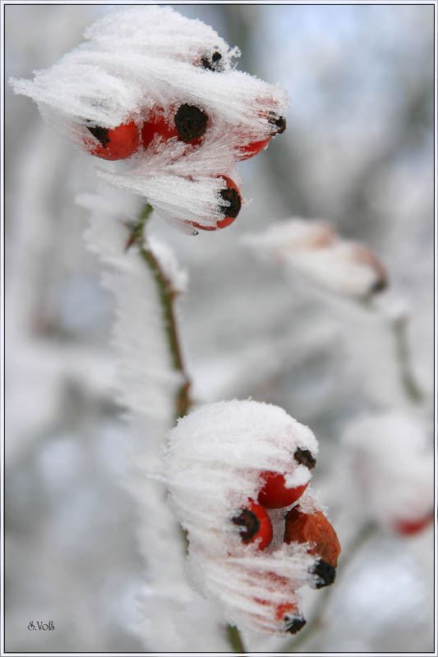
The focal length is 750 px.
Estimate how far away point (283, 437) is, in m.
0.126
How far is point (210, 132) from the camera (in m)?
0.126
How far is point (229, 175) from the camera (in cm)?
13.1
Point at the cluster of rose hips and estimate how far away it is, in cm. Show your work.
Position in the image: (184, 132)
Endpoints: (85, 126), (258, 152)
Size in the image = sqrt((258 - 85)**2 + (152 - 126)**2) = 175 px
True size ~ 3.0 cm
Depth = focal length * true size / size in the image = 750 * 3.0 / 175 = 12.9 cm
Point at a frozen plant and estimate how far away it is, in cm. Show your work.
Position in the image: (188, 183)
Endpoints: (134, 11), (237, 646)
Size in the image = sqrt((237 - 134)**2 + (646 - 11)**2) = 643 px
True size ~ 11.0 cm
Depth = focal length * true size / size in the image = 750 * 11.0 / 643 = 12.8 cm
